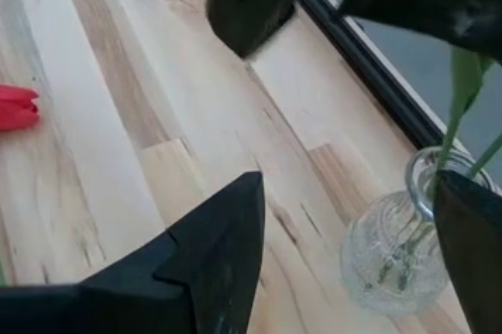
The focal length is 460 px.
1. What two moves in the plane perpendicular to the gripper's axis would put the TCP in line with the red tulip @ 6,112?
Left 24 cm and down 6 cm
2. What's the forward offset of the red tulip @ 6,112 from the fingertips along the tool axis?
23 cm
